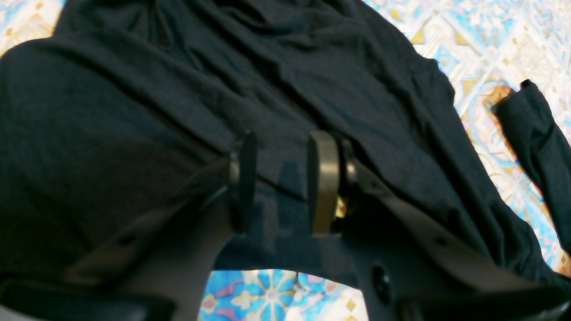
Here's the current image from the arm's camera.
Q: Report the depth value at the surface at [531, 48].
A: 27.5 centimeters
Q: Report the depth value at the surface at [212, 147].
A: 18.0 centimeters
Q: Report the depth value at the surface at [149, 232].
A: 6.2 centimeters
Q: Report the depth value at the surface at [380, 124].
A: 21.8 centimeters
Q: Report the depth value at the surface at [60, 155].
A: 16.2 centimeters
